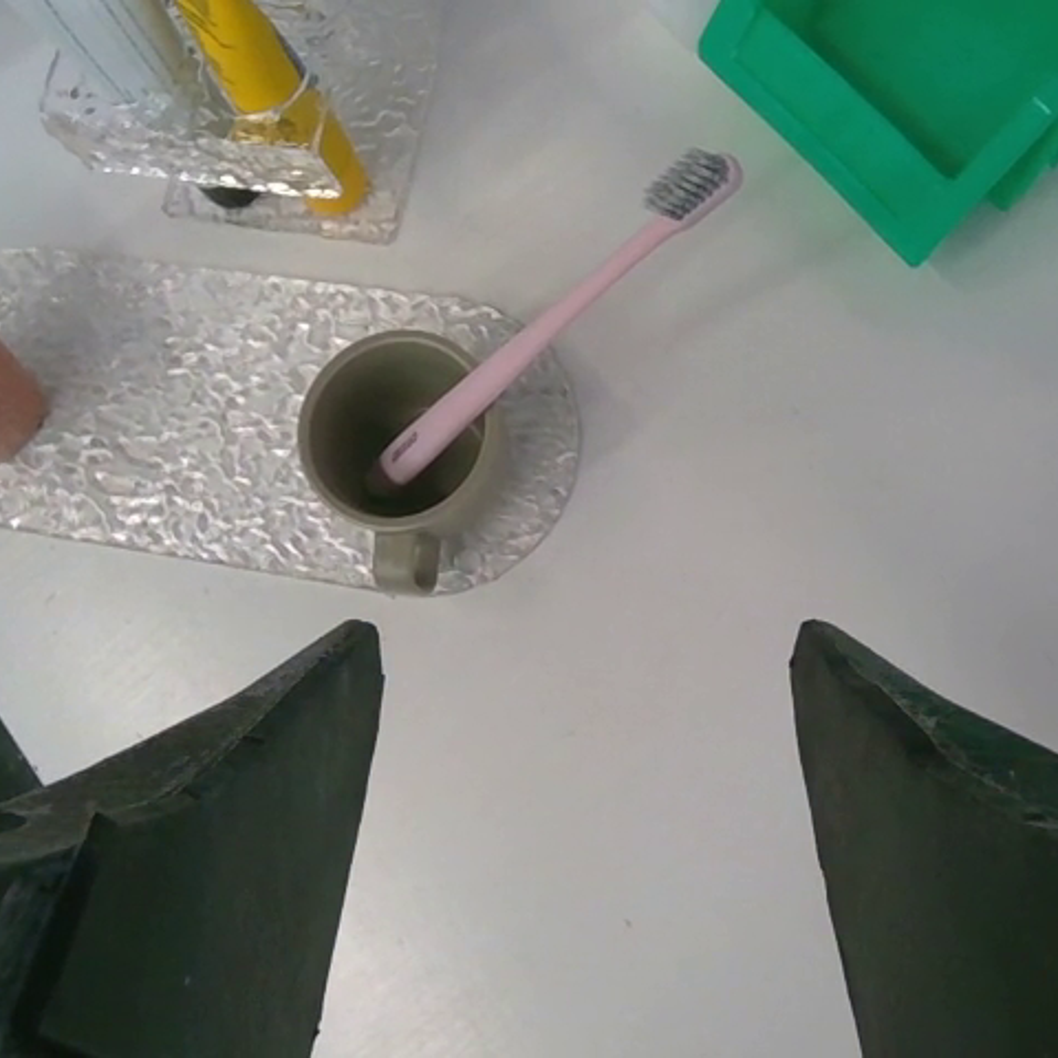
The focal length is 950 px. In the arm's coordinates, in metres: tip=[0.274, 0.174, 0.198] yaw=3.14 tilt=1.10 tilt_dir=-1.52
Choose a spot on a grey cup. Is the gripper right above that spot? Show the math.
Grey cup: pixel (384, 380)
Going straight down, the gripper lands at: (649, 687)
Error right in the picture ≈ -0.087 m
Error up in the picture ≈ 0.103 m
Picture right, in the arm's axes = (cos(yaw), sin(yaw)) = (cos(3.14), sin(3.14)) = (-1.000, 0.002)
Picture up, in the arm's axes = (-sin(yaw), cos(yaw)) = (-0.002, -1.000)
Move = error right × picture right + error up × picture up = -0.087 × (-1.000, 0.002) + 0.103 × (-0.002, -1.000) = (0.087, -0.103) m
New position = tip + move = (0.274, 0.174) + (0.087, -0.103) = (0.361, 0.071) m
Length of the move = √(0.087² + (-0.103)²) = 0.135 m
Lined up (within 0.02 m)? 0.135 ≥ 0.02, so no
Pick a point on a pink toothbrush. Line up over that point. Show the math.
Pink toothbrush: pixel (695, 186)
Going straight down, the gripper lands at: (649, 687)
Error right in the picture ≈ 0.020 m
Error up in the picture ≈ 0.113 m
Picture right, in the arm's axes = (cos(yaw), sin(yaw)) = (cos(3.14), sin(3.14)) = (-1.000, 0.002)
Picture up, in the arm's axes = (-sin(yaw), cos(yaw)) = (-0.002, -1.000)
Move = error right × picture right + error up × picture up = 0.020 × (-1.000, 0.002) + 0.113 × (-0.002, -1.000) = (-0.020, -0.113) m
New position = tip + move = (0.274, 0.174) + (-0.020, -0.113) = (0.254, 0.061) m
Length of the move = √((-0.020)² + (-0.113)²) = 0.115 m
Already lined up (within 0.02 m)? 0.115 ≥ 0.02, so no
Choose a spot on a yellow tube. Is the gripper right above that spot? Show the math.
Yellow tube: pixel (247, 54)
Going straight down, the gripper lands at: (649, 687)
Error right in the picture ≈ -0.115 m
Error up in the picture ≈ 0.189 m
Picture right, in the arm's axes = (cos(yaw), sin(yaw)) = (cos(3.14), sin(3.14)) = (-1.000, 0.002)
Picture up, in the arm's axes = (-sin(yaw), cos(yaw)) = (-0.002, -1.000)
Move = error right × picture right + error up × picture up = -0.115 × (-1.000, 0.002) + 0.189 × (-0.002, -1.000) = (0.115, -0.189) m
New position = tip + move = (0.274, 0.174) + (0.115, -0.189) = (0.389, -0.015) m
Length of the move = √(0.115² + (-0.189)²) = 0.221 m
Lined up (within 0.02 m)? 0.221 ≥ 0.02, so no
